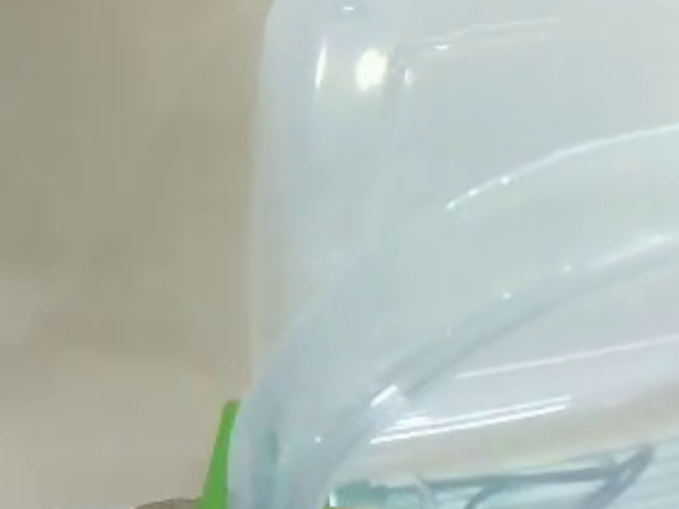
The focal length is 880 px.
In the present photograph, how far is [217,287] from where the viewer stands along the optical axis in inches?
8.39

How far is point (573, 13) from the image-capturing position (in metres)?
0.178

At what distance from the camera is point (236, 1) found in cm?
16.2

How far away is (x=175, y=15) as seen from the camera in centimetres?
16.1

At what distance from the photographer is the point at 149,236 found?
19.7 cm

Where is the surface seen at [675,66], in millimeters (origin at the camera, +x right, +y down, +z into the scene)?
(78, -42, 189)

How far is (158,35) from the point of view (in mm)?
163

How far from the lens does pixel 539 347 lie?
249 millimetres

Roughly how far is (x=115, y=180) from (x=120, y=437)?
9.6 cm

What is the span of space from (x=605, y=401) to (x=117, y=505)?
0.162 metres

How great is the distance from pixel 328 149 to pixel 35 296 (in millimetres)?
79

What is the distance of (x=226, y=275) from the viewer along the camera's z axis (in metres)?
0.211

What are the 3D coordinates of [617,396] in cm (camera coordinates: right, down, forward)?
(9.1, 4.5, 27.4)

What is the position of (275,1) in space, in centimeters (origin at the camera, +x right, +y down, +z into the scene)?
(-1.2, -4.9, 16.4)

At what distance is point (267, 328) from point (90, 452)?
7.3cm

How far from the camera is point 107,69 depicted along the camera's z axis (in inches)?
6.49

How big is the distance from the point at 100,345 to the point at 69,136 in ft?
0.217

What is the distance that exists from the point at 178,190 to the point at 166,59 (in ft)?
0.110
